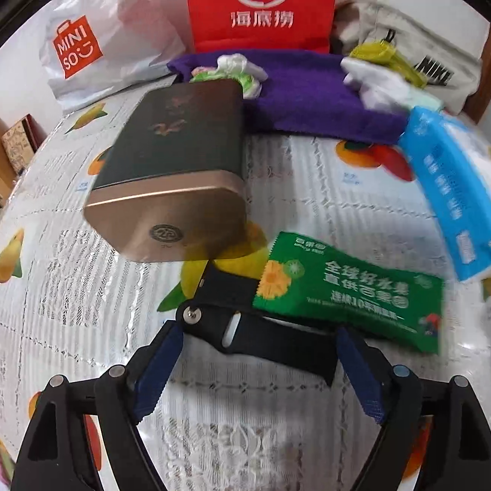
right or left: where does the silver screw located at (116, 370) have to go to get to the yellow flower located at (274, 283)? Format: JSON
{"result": "right"}
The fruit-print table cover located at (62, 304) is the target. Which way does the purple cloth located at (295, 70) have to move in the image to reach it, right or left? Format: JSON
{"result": "left"}
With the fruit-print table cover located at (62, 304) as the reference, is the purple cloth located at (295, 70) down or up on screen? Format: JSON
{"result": "up"}
